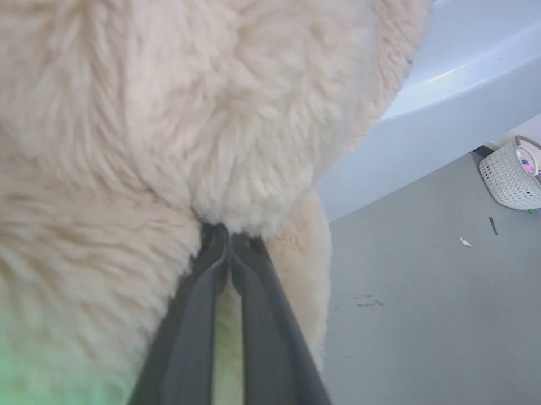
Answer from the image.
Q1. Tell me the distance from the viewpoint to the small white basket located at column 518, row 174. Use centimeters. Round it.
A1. 99 centimeters

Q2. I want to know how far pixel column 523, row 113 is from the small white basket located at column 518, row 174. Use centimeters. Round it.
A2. 97 centimeters

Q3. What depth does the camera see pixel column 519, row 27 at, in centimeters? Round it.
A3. 19 centimeters

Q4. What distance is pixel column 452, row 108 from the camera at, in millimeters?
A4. 237 millimeters

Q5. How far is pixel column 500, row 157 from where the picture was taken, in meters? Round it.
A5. 1.05 meters

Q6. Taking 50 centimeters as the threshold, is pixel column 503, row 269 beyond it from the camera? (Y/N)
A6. Y

